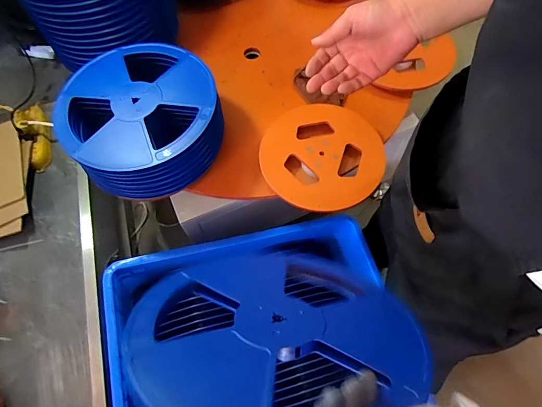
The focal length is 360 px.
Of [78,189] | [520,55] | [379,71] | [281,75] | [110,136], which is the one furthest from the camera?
[281,75]

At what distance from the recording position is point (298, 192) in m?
0.762

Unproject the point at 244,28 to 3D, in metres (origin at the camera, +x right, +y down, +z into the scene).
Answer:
(-0.075, -0.489, 1.010)

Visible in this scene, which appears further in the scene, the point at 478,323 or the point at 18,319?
the point at 18,319

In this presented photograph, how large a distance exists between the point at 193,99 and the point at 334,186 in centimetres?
34.0

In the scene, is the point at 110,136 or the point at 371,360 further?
the point at 110,136

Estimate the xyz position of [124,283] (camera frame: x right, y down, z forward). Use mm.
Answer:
(-333, 182, 820)

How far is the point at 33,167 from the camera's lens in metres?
0.888

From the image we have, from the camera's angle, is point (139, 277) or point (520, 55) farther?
point (139, 277)

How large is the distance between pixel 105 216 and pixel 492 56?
1.240m

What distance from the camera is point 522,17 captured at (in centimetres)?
23.7

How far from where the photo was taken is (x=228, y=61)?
963 millimetres

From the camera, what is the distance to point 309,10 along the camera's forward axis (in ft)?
3.476

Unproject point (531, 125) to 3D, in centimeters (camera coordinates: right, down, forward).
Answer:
(15.9, -4.8, 22.0)

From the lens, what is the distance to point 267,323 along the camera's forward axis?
0.403 m

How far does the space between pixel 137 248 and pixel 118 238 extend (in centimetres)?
7.6

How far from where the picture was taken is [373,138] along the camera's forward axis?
80.7cm

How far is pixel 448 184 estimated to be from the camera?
1.281ft

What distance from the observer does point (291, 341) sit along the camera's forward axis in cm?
37.6

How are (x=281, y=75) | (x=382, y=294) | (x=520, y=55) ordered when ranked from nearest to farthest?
(x=520, y=55) → (x=382, y=294) → (x=281, y=75)

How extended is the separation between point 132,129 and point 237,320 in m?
0.466

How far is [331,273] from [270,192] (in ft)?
1.063

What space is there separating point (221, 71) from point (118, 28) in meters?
0.257
